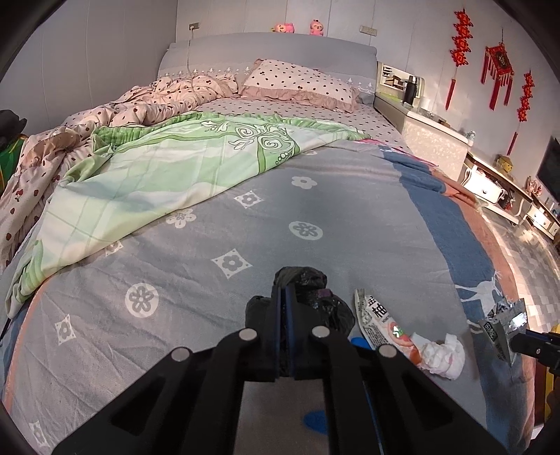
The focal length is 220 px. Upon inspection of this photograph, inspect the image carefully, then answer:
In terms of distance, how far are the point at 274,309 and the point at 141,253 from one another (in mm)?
242

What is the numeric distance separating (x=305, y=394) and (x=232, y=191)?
31.6cm

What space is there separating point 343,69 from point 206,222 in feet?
5.681

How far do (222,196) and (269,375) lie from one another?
0.322 metres

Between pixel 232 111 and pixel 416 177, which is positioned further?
pixel 232 111

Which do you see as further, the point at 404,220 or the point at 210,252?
the point at 404,220

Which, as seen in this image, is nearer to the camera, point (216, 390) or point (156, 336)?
point (216, 390)

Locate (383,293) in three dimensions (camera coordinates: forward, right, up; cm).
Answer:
(23.1, 12.4, -6.5)

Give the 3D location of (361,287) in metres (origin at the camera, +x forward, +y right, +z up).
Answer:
(0.236, 0.095, -0.058)

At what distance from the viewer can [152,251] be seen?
25.3 centimetres

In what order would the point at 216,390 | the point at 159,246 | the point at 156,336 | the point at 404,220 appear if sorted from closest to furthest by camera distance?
the point at 216,390, the point at 156,336, the point at 159,246, the point at 404,220

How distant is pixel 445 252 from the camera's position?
0.894 ft

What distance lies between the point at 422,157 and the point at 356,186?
0.876 meters

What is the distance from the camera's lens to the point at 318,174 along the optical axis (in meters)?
0.414

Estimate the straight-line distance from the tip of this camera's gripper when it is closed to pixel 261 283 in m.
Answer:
0.108

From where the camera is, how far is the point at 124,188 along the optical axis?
32.2 centimetres

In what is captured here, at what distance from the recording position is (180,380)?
5.1cm

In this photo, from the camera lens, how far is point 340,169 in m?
0.433

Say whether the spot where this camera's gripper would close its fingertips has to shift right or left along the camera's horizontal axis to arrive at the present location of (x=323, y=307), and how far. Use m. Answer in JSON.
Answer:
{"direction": "right", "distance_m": 0.029}

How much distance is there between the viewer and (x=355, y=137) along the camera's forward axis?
613 millimetres

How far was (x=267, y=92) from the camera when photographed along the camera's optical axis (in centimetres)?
115.0

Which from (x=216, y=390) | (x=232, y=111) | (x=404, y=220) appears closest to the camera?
(x=216, y=390)

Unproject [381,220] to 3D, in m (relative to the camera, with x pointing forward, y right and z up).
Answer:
(0.323, 0.165, 0.030)

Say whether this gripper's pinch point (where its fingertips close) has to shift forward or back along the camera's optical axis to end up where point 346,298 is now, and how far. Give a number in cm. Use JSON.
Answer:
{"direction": "forward", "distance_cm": 9.6}

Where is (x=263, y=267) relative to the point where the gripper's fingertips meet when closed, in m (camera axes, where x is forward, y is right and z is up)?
(0.120, -0.019, 0.001)

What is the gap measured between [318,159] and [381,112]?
1200 mm

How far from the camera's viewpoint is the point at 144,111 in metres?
0.681
